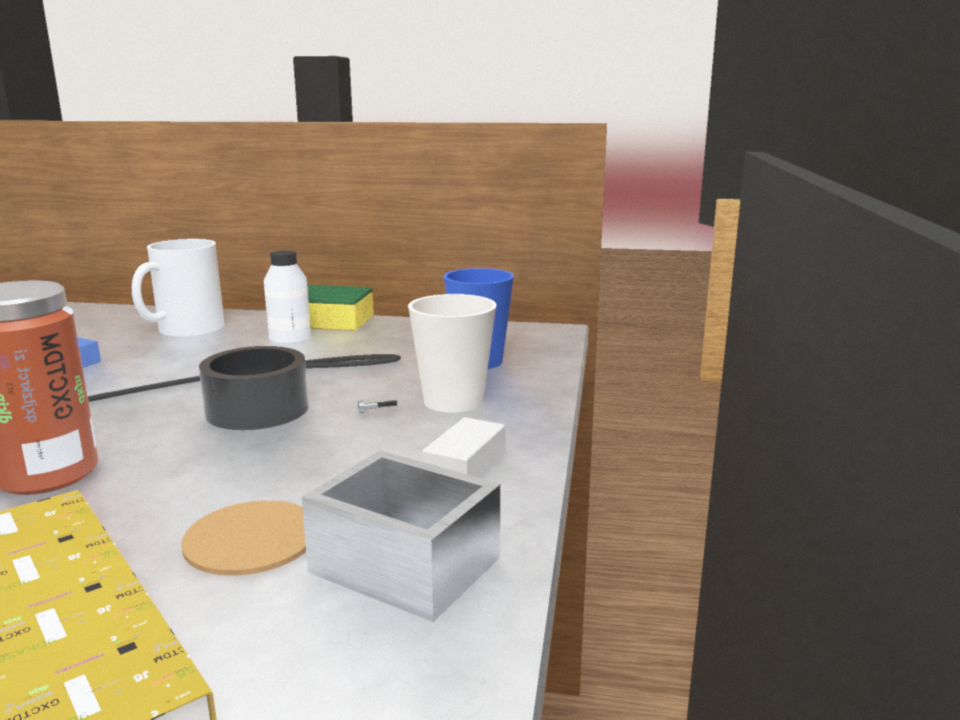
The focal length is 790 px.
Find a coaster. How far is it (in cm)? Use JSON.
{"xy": [246, 538], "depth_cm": 51.8}
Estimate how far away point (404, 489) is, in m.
0.519
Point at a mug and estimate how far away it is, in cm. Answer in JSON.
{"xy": [182, 287], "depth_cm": 94.3}
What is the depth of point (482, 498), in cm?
46.8
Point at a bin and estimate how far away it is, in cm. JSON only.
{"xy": [397, 547], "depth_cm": 44.0}
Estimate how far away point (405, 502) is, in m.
0.522
